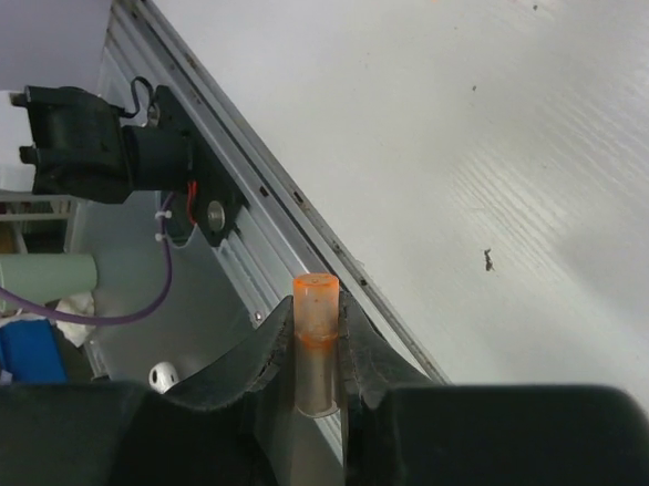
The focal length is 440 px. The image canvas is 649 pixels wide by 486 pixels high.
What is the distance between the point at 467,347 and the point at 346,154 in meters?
0.147

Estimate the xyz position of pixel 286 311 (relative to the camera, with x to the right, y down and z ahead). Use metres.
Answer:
(-0.011, 0.019, 0.122)

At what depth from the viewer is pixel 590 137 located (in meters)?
0.189

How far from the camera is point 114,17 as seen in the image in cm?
57.4

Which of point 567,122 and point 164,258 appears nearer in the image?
point 567,122

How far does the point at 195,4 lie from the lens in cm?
42.8

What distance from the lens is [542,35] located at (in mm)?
201

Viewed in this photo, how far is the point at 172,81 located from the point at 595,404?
1.669 feet

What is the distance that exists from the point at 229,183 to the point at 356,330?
0.317 metres

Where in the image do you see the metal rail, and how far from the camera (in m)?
(256,188), 0.378 m

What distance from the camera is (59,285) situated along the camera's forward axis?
0.658 meters

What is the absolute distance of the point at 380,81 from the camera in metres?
0.272

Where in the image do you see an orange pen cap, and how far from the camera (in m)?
(313, 311), 0.121 m

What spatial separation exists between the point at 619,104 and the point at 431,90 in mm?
96

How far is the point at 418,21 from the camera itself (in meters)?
0.249

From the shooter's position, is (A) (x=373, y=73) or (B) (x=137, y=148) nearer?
(A) (x=373, y=73)

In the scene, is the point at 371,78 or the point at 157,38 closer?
the point at 371,78

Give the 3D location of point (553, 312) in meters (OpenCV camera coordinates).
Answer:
(0.110, 0.034, 0.207)

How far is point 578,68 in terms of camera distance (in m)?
0.190
